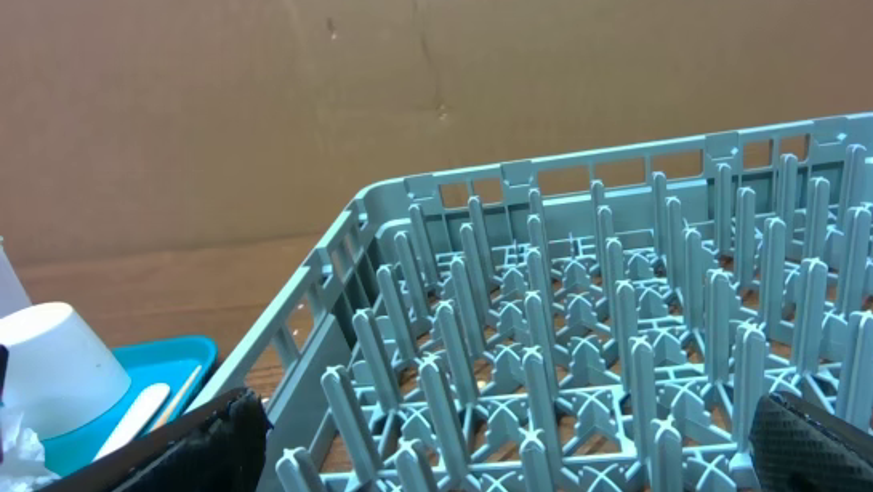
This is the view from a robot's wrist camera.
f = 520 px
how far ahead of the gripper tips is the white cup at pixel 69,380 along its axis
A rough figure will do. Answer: Approx. 0.23m.
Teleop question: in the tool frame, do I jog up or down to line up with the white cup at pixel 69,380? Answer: Down.
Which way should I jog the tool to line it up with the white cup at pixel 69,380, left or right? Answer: Left.
